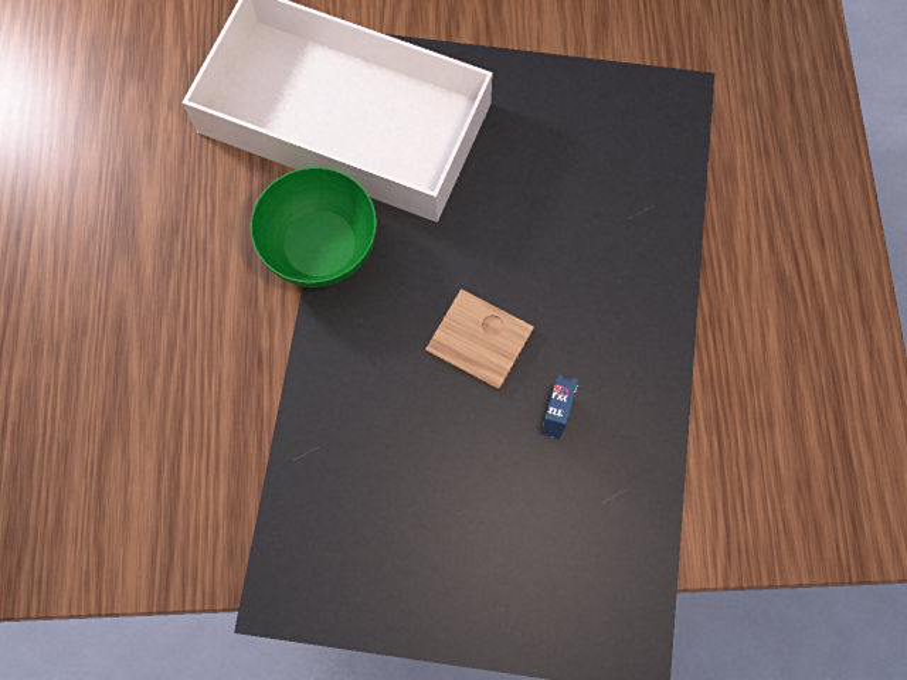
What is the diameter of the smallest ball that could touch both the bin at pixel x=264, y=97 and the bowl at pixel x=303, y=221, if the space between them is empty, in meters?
~0.008 meters
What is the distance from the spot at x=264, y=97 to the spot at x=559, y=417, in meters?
~0.477 meters
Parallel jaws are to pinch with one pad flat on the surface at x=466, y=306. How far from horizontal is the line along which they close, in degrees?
~90°
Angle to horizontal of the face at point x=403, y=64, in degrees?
~90°
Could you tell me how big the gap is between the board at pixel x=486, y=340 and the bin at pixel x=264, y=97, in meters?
~0.080 meters
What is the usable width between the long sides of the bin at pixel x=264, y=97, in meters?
~0.142 meters
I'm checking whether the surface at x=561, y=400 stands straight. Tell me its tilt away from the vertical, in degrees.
~90°
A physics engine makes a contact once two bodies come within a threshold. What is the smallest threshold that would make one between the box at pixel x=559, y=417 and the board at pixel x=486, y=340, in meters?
~0.046 meters
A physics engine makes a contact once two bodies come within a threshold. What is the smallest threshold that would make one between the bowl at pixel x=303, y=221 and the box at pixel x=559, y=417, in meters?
~0.219 meters
